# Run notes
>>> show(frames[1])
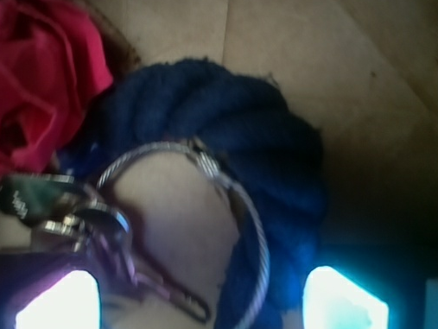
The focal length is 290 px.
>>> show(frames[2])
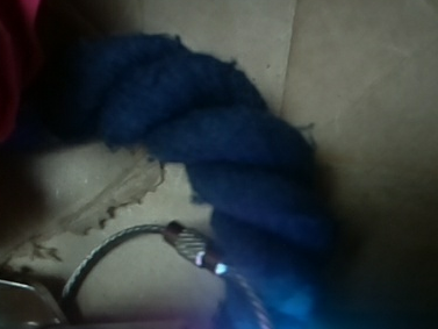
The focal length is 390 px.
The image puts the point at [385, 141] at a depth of 67 millimetres.
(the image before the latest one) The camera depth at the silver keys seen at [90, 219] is 74 millimetres.
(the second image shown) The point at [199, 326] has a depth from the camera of 69 millimetres.
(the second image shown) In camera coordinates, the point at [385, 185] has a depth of 66 millimetres.
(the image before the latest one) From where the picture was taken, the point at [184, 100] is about 61 millimetres away.
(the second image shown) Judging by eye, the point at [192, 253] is 69 millimetres from the camera.
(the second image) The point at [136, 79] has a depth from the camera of 68 millimetres.
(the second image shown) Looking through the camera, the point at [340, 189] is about 67 millimetres away.
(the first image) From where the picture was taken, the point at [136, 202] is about 79 millimetres away.
